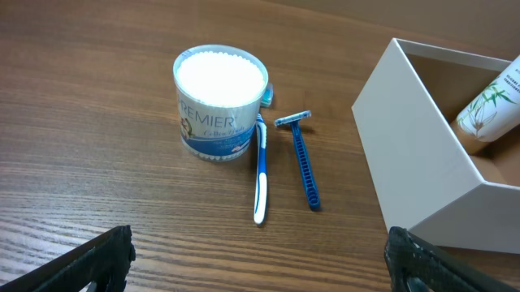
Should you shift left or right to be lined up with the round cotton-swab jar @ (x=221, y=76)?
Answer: Left.
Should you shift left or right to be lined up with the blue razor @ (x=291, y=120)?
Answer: Right.
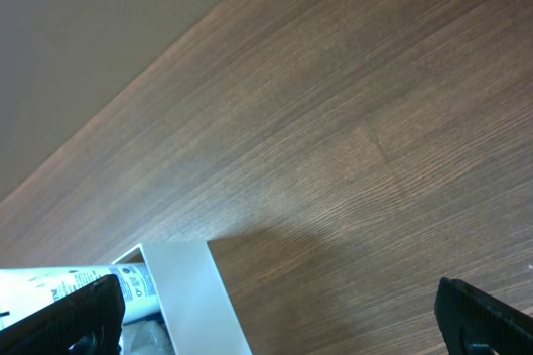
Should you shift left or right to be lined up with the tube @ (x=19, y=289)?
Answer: Left.
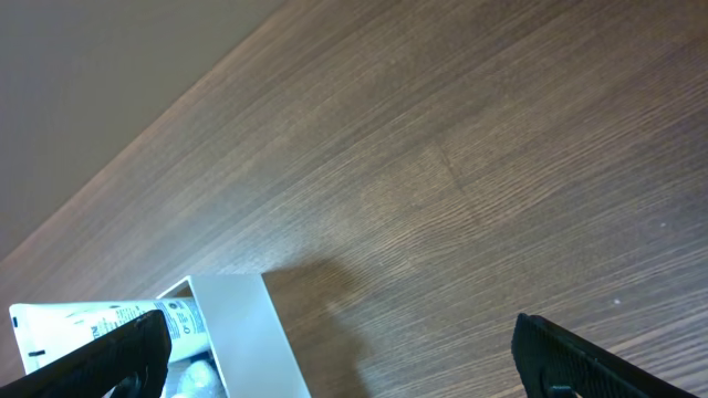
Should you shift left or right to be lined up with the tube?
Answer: Left.
